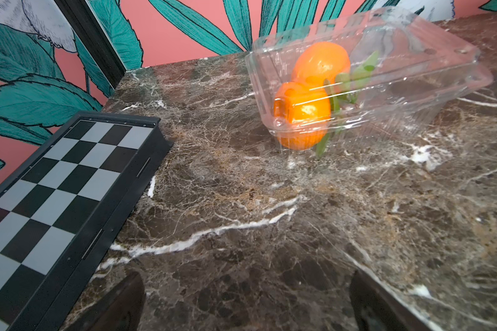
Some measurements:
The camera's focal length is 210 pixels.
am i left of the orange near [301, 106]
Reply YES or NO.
YES
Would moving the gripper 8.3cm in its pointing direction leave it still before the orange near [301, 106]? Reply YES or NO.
YES
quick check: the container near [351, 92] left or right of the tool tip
right
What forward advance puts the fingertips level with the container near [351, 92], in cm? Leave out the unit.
11.6
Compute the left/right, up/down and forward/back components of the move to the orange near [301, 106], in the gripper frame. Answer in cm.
4.7 to the right; 4.9 up; 11.2 forward
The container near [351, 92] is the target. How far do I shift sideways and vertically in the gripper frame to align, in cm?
8.8 to the right; 5.8 up
